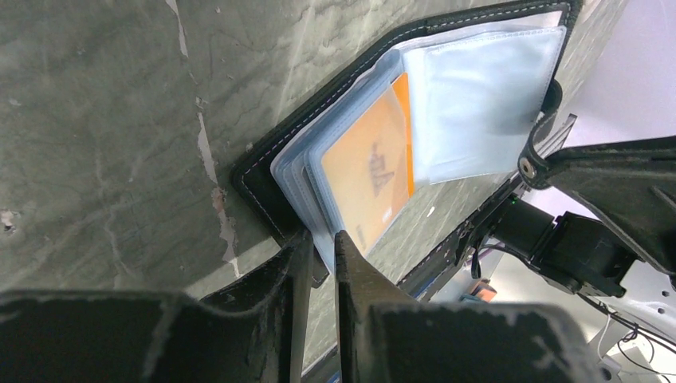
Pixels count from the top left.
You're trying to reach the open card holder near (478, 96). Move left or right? right
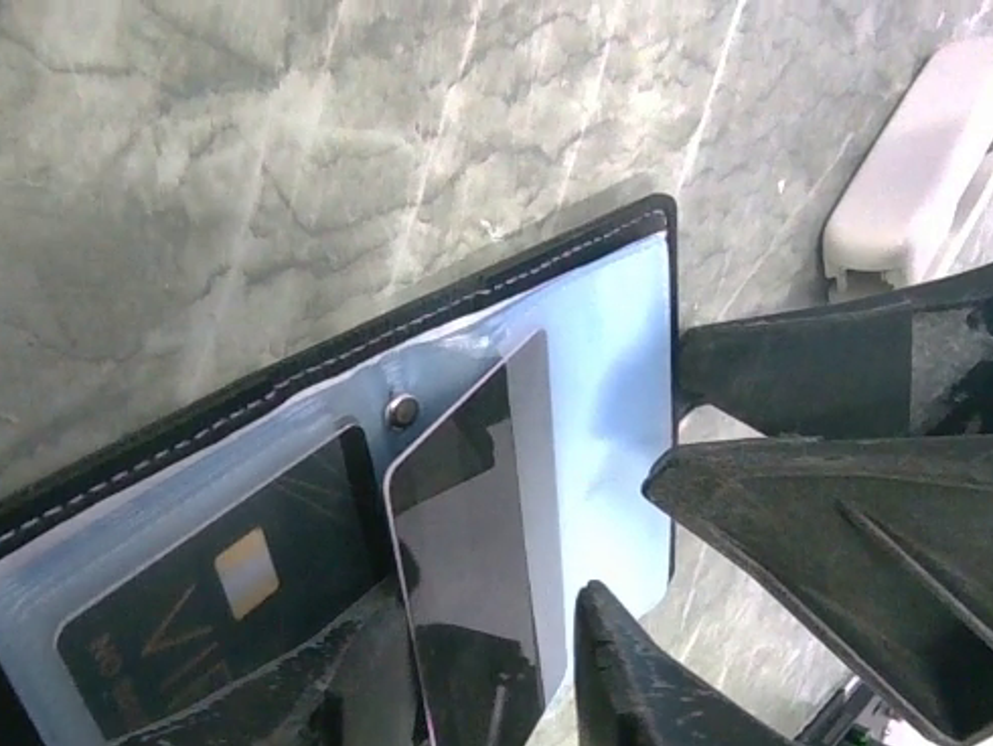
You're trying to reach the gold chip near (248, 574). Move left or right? left
